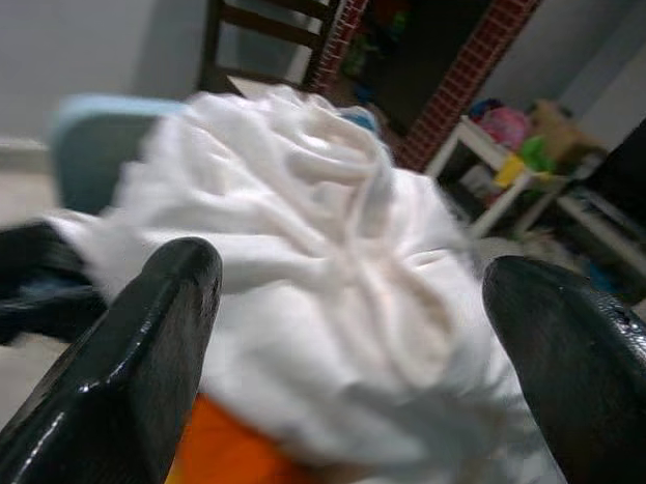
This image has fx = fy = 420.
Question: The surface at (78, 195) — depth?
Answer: Maybe 326 mm.

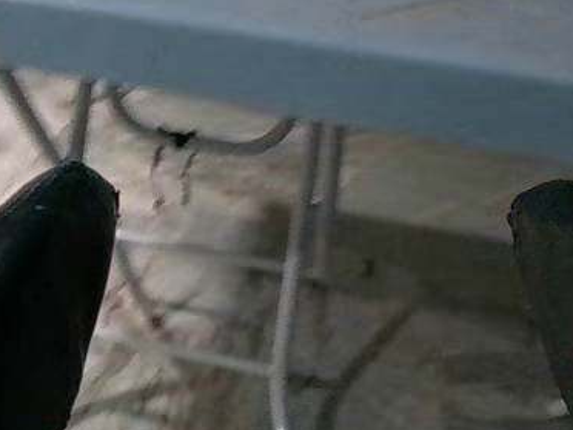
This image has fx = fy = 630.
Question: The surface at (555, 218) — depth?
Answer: Maybe 90 mm.

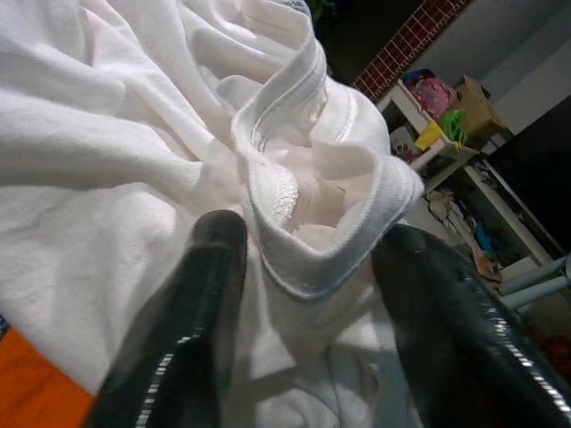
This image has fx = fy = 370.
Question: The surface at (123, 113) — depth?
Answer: Maybe 126 mm.

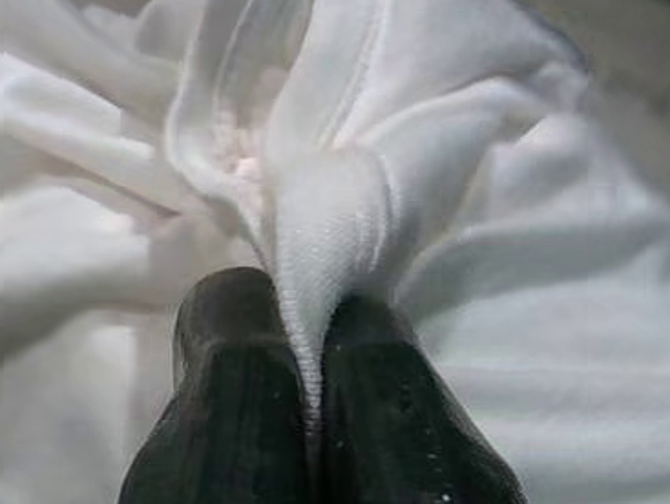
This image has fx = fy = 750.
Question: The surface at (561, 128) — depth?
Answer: Maybe 147 mm.

